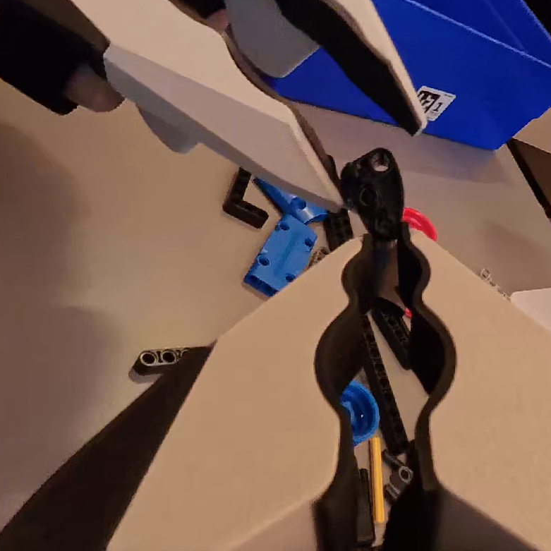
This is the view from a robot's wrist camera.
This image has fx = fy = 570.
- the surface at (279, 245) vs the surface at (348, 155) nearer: surface at (279, 245)
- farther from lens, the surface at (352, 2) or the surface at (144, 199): surface at (144, 199)
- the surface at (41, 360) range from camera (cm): 22.8
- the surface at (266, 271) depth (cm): 29.3
